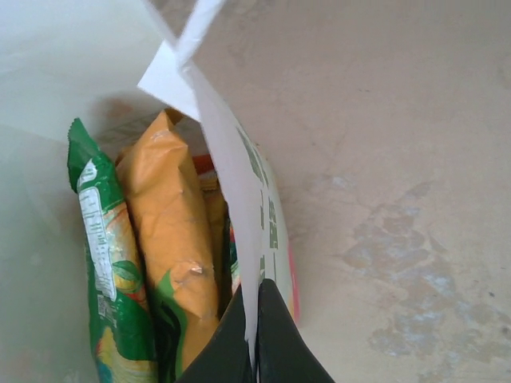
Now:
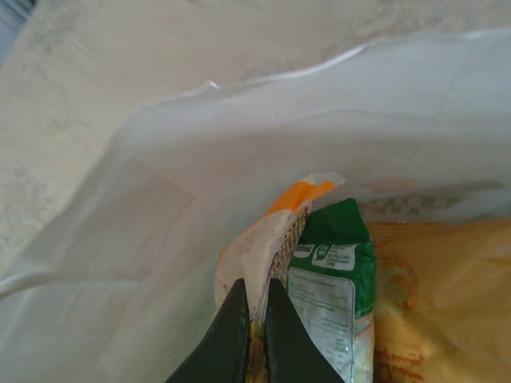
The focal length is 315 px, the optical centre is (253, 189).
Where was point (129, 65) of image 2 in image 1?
out of view
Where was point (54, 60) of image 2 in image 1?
out of view
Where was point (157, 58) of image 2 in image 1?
out of view
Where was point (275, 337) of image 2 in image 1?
on the gripper
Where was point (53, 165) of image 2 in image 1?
out of view
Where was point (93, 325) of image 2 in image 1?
out of view
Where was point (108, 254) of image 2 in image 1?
out of view
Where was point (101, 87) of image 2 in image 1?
out of view
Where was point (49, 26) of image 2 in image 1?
out of view
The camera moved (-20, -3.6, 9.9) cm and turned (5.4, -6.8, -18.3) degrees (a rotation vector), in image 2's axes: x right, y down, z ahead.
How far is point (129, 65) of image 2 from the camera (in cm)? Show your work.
Match in image 1: out of view, so can't triangulate
Depth by eye ≈ 45.4 cm
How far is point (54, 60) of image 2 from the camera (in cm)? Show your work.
Match in image 1: out of view, so can't triangulate
Depth by eye ≈ 50.3 cm
